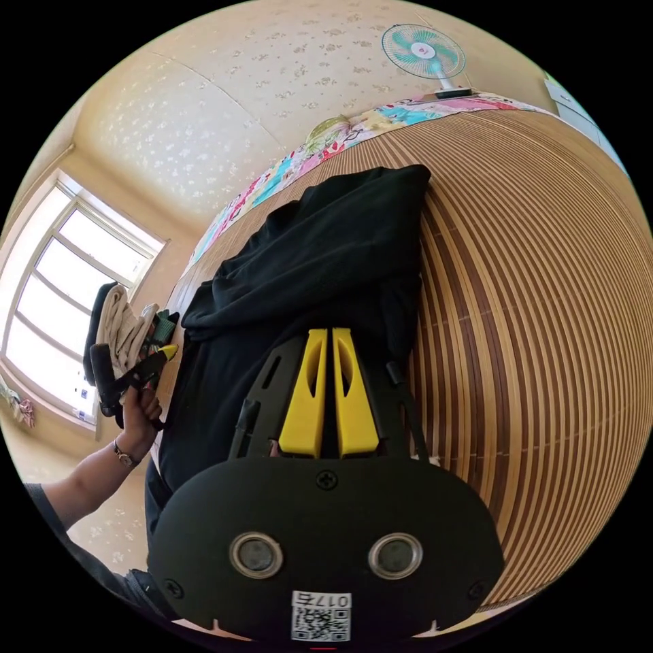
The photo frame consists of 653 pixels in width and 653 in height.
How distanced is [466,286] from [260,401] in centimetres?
15.4

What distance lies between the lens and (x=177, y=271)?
1.430 m

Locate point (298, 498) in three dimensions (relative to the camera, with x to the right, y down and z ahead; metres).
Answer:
(-0.008, 0.044, 0.039)

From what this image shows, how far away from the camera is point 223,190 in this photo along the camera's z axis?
120.5cm

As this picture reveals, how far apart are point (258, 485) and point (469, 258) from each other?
19.0cm

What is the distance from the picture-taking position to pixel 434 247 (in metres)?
0.146

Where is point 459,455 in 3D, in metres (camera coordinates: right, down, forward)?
(0.079, 0.072, 0.084)

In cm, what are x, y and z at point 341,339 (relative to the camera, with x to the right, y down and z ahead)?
(0.8, 0.3, 10.9)

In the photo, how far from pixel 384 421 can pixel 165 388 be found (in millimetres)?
622

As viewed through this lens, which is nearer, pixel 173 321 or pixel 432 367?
pixel 432 367

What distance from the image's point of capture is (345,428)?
0.065m

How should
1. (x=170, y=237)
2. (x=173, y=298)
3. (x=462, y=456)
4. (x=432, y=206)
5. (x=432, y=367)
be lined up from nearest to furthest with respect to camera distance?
(x=462, y=456), (x=432, y=367), (x=432, y=206), (x=173, y=298), (x=170, y=237)

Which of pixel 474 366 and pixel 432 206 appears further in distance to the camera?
pixel 432 206

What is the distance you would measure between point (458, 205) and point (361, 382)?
207mm

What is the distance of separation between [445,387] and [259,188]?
1.169 meters

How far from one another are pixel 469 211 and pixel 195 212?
7.056 ft

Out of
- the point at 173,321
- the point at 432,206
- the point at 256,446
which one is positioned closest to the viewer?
the point at 256,446

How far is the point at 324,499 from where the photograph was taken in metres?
0.039

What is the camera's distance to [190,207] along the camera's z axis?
130.9 cm

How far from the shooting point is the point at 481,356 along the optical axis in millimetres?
98

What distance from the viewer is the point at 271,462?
0.157 feet

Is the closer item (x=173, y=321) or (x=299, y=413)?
(x=299, y=413)

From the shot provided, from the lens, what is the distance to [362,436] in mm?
62
